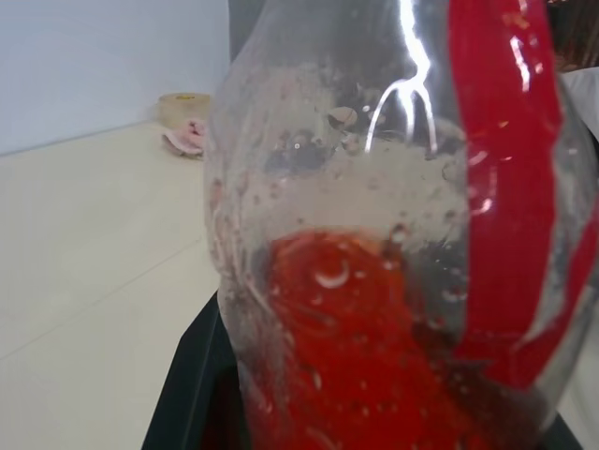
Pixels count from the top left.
please estimate depth for the spot at <210, 45>
(Unit: mm) Tell me briefly.

777 mm.

What's the depth to the spot at <197, 135>? (Unit: mm) Tell me briefly.

555 mm from the camera.

What's the z-distance of the spot at <314, 237> from the camera? (Unit: mm) Answer in a sentence.

That's 75 mm.

i need the depth for the spot at <157, 117>
(Unit: mm) Answer in a sentence.

Its depth is about 727 mm.

